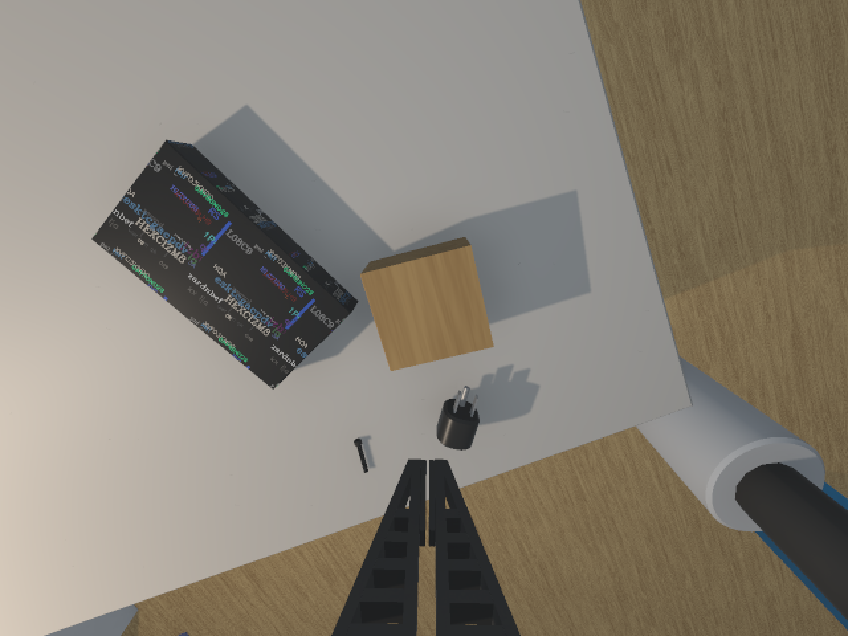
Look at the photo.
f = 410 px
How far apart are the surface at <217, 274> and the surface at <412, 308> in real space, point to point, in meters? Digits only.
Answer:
0.126
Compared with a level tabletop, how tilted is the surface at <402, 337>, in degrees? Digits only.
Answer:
0
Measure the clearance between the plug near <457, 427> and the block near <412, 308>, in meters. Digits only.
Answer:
0.037
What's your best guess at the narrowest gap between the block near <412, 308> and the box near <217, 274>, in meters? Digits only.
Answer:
0.016
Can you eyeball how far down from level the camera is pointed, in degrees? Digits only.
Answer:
72
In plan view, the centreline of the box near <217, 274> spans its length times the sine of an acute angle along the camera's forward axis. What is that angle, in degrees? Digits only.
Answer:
46
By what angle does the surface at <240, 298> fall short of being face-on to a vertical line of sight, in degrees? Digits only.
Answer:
0
